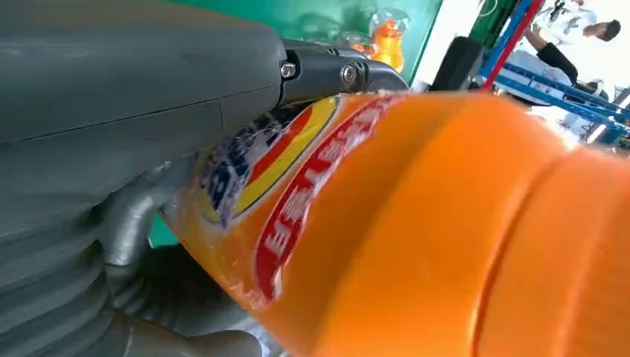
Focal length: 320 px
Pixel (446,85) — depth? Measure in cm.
114.2 centimetres
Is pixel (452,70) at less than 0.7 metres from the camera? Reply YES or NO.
NO
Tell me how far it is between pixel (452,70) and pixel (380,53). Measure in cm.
72.8 centimetres
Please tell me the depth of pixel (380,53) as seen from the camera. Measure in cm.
53.8 centimetres
